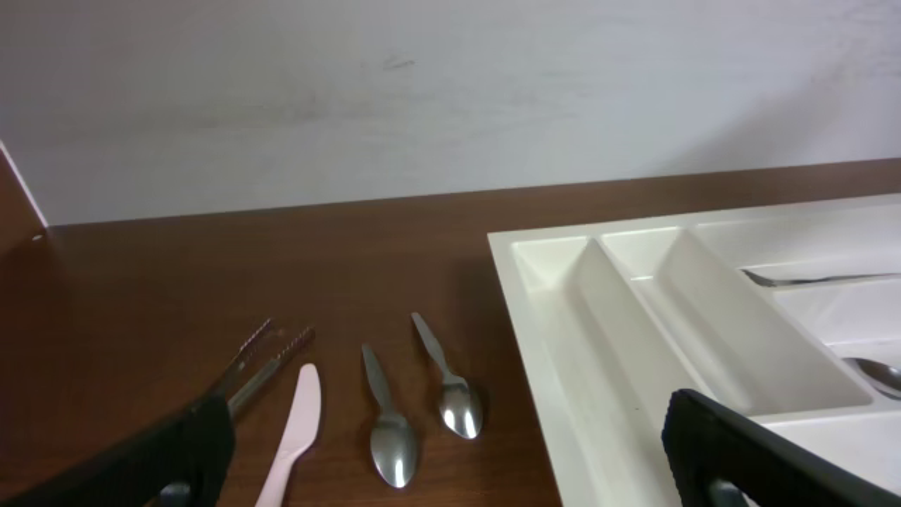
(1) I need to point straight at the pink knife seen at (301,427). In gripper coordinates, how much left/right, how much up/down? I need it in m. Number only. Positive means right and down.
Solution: -0.099, +0.164
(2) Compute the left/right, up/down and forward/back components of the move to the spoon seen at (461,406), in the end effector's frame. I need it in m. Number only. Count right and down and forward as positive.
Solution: +0.006, +0.146, +0.152
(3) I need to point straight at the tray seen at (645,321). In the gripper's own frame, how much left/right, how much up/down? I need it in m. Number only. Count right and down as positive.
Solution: +0.129, +0.102
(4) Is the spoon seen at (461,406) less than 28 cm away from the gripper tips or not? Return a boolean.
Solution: true
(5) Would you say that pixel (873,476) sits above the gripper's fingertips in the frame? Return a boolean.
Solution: false
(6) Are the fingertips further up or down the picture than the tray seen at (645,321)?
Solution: down
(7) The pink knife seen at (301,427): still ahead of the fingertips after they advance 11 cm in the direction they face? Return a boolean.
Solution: true
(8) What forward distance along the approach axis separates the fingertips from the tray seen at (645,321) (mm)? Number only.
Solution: 183
